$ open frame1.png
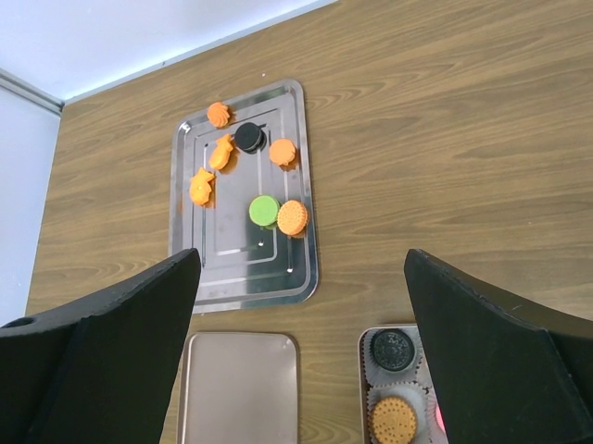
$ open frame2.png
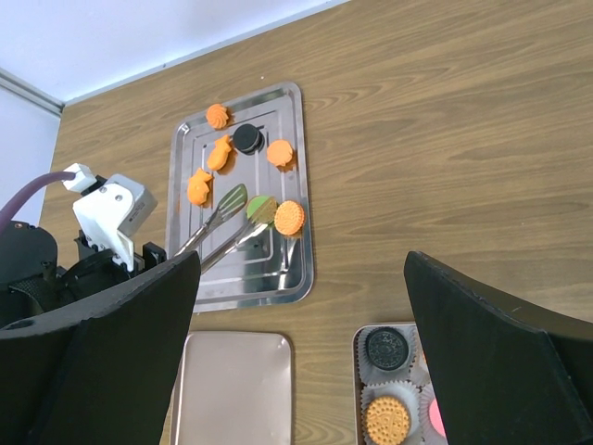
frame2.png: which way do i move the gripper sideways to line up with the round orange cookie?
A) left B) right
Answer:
B
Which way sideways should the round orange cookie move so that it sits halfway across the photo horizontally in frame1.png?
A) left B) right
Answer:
A
